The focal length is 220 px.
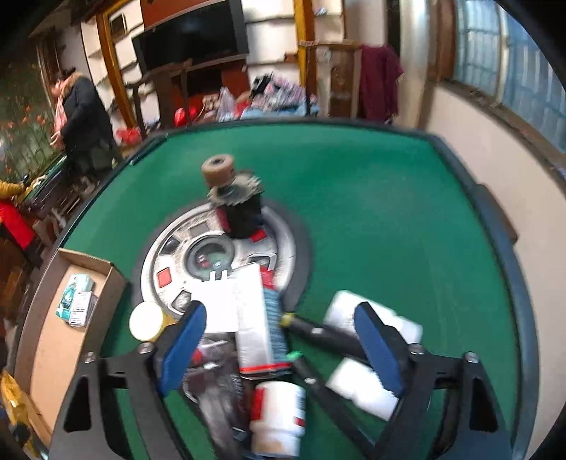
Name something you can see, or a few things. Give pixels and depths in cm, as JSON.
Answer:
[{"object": "long white box", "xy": [256, 322], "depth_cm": 15.6}, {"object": "green table", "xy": [371, 212], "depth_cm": 26.7}, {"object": "yellow-lidded jar", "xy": [145, 322], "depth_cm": 16.1}]

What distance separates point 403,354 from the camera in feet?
0.212

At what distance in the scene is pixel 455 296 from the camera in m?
0.179

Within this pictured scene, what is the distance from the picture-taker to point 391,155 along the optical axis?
356 millimetres

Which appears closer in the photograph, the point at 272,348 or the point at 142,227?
the point at 272,348

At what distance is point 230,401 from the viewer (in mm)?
122

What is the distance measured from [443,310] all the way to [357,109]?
1.100m

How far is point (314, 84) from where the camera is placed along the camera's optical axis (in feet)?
5.059

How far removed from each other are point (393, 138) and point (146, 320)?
549 mm

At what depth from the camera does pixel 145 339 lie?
0.151m

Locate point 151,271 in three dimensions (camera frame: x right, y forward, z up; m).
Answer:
(-0.161, 0.238, -0.034)

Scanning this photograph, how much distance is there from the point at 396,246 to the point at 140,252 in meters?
0.334

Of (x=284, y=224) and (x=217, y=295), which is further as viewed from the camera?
(x=284, y=224)

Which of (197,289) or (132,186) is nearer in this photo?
(197,289)

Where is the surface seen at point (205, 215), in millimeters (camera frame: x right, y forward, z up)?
(-103, 288, 40)

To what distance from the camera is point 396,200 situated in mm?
277

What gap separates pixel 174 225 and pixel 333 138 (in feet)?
1.151

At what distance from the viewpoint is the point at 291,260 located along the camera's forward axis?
0.232m
